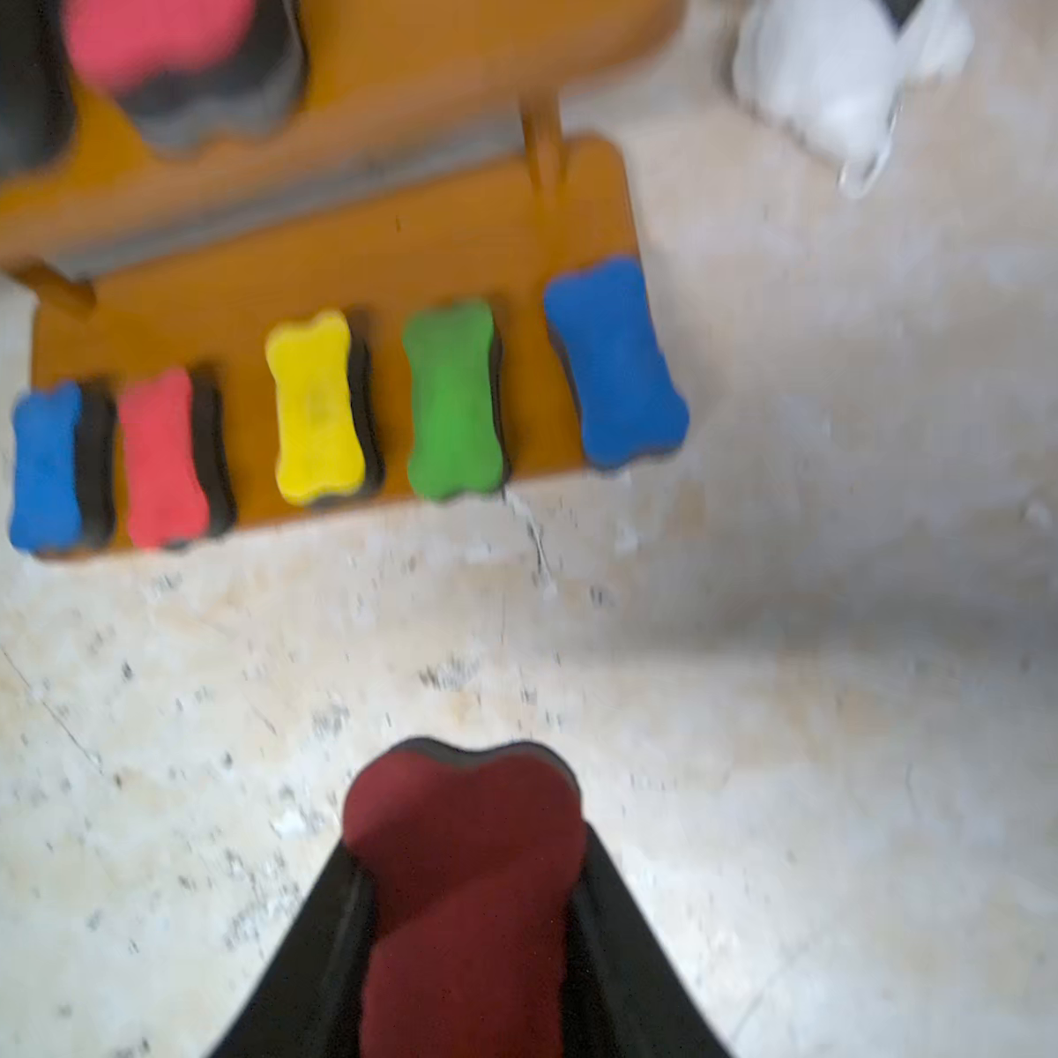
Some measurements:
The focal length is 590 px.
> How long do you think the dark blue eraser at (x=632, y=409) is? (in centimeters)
Somewhere around 6.9 centimeters.
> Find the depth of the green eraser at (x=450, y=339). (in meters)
Estimated at 0.230 meters.
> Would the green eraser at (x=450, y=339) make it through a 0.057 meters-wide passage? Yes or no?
yes
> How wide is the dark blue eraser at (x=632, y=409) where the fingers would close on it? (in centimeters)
Probably around 3.2 centimeters.
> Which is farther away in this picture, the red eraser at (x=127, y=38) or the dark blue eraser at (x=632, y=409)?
That would be the dark blue eraser.
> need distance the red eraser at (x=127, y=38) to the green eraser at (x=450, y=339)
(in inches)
approx 5.5 inches
